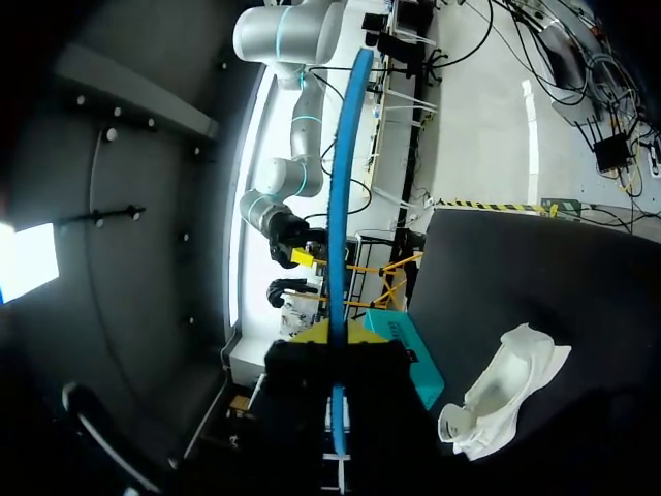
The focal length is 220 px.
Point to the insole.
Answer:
(346, 186)

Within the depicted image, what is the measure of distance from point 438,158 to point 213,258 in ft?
11.215

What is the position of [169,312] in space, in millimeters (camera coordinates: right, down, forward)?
(-2400, 1004, 2373)

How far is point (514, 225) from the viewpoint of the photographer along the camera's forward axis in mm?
304

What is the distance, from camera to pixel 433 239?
67.7cm

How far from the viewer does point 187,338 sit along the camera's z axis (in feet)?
9.018

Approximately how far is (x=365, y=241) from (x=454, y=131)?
5.863 feet

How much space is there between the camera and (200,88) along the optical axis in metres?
2.063

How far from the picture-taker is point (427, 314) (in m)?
0.611

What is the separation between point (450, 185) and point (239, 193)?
2658mm

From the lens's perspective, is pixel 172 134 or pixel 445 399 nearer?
pixel 445 399

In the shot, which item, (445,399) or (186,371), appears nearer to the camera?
(445,399)

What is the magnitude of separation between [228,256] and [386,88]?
322.4 centimetres

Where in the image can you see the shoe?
[506,388]

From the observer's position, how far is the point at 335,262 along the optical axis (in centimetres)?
9.5

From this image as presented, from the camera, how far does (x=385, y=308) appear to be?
2.906 metres

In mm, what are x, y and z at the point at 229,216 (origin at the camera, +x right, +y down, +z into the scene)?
(-1476, -379, 2791)

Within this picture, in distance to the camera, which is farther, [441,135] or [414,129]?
[414,129]

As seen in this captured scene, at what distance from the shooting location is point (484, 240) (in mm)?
399
